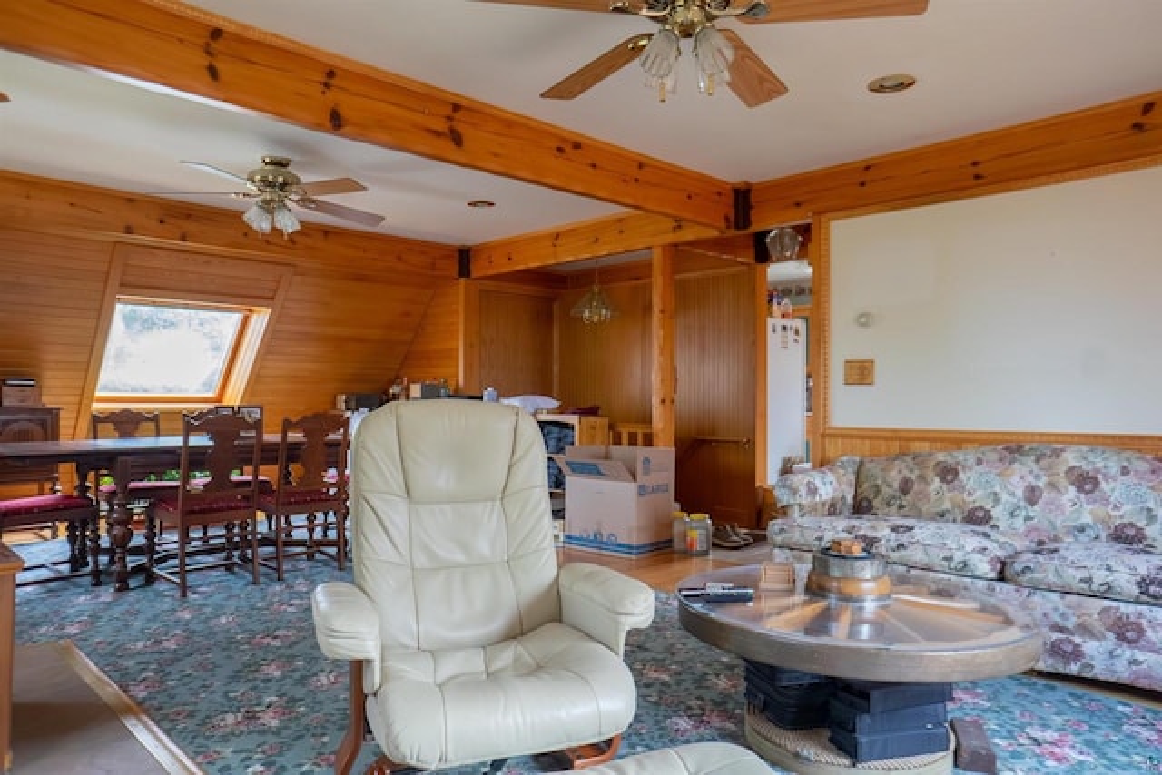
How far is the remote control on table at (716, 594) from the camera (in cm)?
235.4
